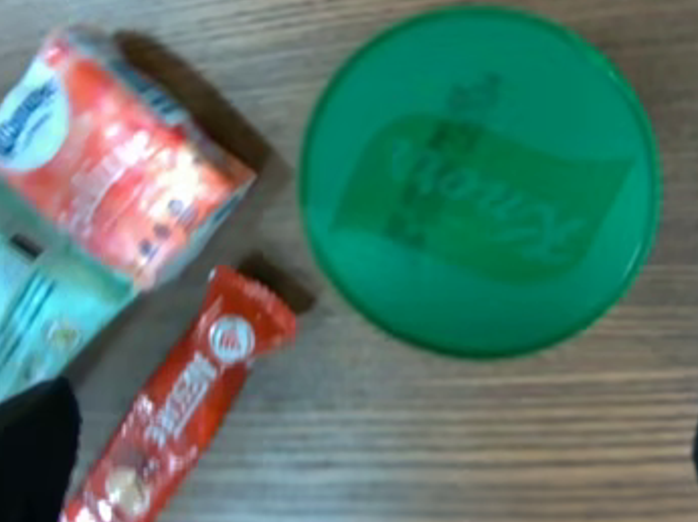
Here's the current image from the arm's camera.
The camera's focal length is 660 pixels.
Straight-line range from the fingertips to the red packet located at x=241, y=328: 0.125m.
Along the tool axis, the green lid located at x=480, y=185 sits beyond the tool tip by 0.030m.
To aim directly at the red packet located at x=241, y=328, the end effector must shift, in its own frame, down.
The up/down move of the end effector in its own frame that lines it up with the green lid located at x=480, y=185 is 0.022m up.
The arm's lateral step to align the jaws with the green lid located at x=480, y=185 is 0.016m to the right.
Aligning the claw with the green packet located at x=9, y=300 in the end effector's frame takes 0.120m to the left and 0.051m down.
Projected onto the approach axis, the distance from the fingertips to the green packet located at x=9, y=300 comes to 0.099m.
